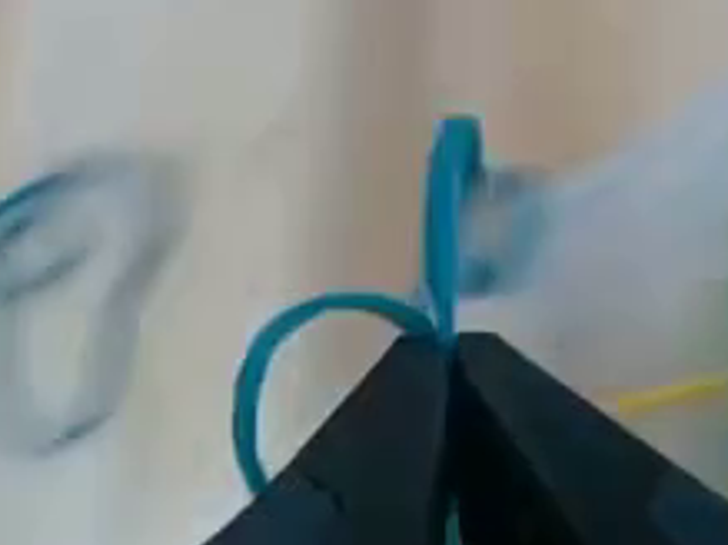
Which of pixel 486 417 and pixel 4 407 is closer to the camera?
pixel 486 417

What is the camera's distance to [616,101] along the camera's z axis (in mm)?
285

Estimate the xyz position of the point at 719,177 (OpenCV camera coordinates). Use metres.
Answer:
(0.092, -0.025, 0.278)

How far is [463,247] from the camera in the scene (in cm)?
27.8

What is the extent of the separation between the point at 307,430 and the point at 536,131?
0.323 feet

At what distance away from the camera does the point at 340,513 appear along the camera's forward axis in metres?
0.069

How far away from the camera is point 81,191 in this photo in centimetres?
28.9

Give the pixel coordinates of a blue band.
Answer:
(354, 320)

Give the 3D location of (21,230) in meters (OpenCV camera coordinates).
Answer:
(-0.092, -0.011, 0.288)

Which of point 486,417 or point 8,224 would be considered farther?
point 8,224

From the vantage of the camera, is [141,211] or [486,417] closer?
[486,417]

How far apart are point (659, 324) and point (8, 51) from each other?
0.635ft

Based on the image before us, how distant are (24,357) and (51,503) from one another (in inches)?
1.49

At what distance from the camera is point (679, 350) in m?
0.266

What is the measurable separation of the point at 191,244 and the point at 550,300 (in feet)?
0.308

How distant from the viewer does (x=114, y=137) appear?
0.962ft

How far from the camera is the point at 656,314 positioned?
10.60 inches

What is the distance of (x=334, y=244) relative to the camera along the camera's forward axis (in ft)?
0.919
